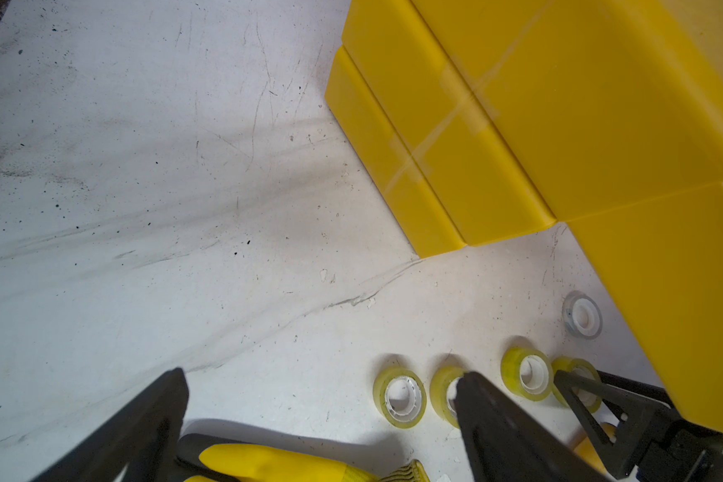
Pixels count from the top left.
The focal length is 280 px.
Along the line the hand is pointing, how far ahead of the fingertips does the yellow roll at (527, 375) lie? Something like 13.9 cm.
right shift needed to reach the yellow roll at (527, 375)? yes
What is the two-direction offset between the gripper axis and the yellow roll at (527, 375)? It's 21.7 cm to the right and 17.8 cm down.
